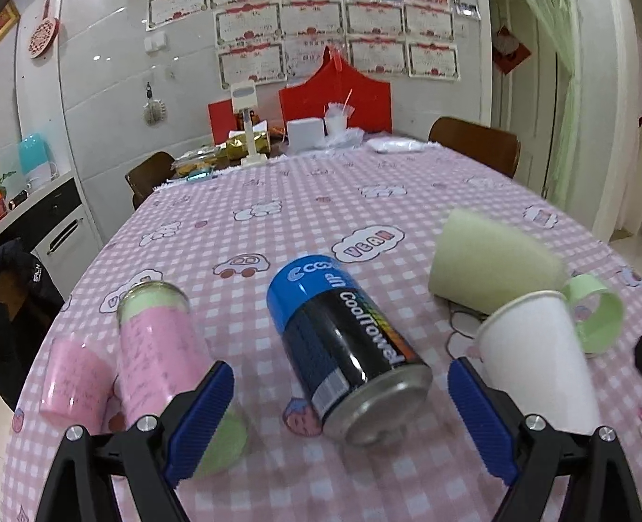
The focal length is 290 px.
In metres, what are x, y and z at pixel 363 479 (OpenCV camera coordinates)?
(0.022, 0.119, 0.125)

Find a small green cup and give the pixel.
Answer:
(595, 312)

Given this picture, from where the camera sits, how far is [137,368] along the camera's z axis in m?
0.125

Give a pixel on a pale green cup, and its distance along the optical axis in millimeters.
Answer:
(490, 261), 178 millimeters

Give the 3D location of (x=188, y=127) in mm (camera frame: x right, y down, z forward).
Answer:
(-574, -580, 1061)

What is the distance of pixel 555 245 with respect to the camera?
11.50 inches

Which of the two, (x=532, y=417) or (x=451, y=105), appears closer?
(x=532, y=417)

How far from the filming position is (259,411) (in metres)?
0.170

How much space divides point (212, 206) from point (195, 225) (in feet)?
0.224

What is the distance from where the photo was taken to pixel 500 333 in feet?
0.453

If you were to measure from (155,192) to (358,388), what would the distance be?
0.770 meters

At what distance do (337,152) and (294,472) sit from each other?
2.370 ft

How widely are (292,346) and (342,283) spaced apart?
0.048 m

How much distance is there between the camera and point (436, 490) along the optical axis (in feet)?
0.363

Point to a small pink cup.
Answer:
(72, 385)

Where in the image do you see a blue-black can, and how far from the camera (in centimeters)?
(344, 350), 12.9 centimeters

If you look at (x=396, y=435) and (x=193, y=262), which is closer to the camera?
(x=396, y=435)

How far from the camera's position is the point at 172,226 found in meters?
0.443

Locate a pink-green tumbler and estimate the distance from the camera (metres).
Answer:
(168, 364), 0.128 metres

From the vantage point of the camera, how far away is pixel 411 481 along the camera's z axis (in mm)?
119

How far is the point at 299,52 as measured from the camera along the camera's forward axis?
3.201ft

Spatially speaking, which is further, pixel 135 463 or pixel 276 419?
pixel 276 419
